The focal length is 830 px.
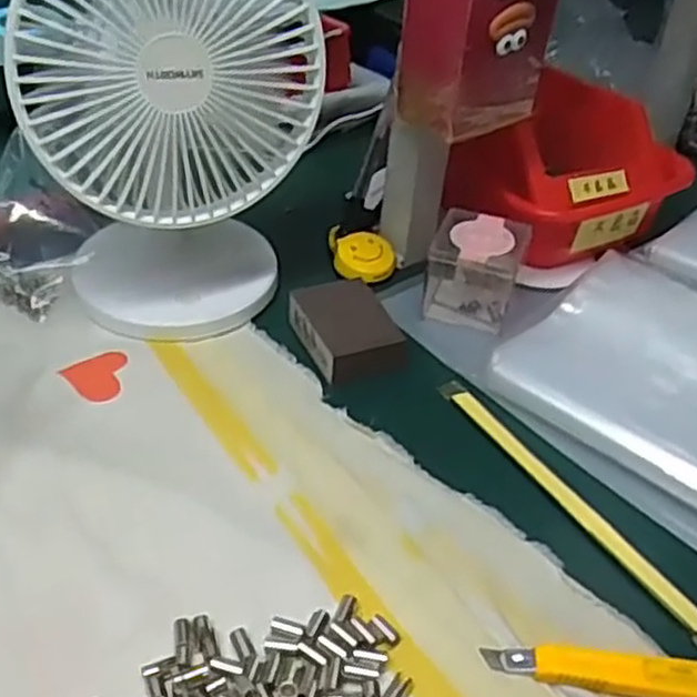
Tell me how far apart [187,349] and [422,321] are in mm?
156

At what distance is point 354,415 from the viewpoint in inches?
18.77

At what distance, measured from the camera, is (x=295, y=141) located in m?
0.478

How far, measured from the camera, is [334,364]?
48.8 cm

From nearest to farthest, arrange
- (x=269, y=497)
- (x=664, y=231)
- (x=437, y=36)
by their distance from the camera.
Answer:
(x=269, y=497) → (x=437, y=36) → (x=664, y=231)

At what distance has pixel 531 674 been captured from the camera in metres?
0.354

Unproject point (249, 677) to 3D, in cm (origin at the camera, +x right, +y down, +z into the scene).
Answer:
(-4.1, 13.7, 34.1)

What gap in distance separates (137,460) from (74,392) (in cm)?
6.7

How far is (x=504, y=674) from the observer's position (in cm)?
35.3

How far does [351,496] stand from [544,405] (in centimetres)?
13.1

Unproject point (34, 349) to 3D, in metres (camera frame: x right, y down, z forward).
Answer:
(-0.190, 0.000, 0.494)

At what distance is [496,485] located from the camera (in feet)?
1.440

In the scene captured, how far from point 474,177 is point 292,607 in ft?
1.106

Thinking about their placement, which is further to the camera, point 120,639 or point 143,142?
point 143,142

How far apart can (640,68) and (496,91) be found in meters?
0.319

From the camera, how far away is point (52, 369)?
1.585ft

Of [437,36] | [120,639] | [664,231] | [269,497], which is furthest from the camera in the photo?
[664,231]

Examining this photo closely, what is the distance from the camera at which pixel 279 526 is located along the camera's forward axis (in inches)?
15.98

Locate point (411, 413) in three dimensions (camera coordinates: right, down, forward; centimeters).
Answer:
(3.6, 3.7, 47.6)

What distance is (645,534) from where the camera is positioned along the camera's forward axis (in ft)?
1.394

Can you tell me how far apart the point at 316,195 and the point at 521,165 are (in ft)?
0.533

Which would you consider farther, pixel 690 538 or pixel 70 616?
pixel 690 538
